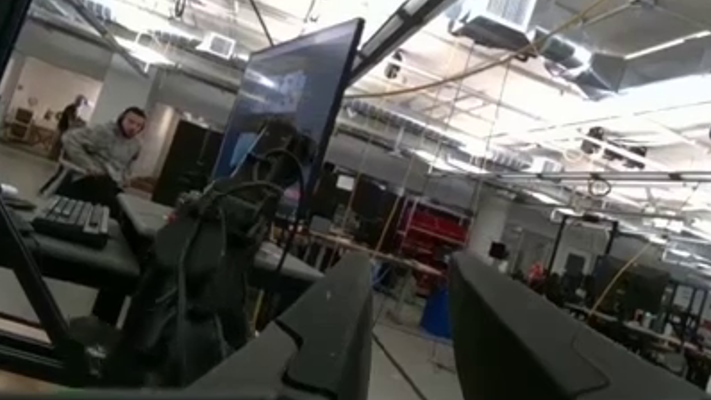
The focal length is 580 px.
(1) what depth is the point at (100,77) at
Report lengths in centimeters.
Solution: 504.9 cm
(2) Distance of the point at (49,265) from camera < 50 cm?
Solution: no
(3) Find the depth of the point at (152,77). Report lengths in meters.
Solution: 5.129 m
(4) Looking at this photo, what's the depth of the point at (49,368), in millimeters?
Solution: 711 mm
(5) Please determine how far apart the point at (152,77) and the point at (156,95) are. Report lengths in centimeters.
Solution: 17.4 cm
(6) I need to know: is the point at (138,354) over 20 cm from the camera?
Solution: yes
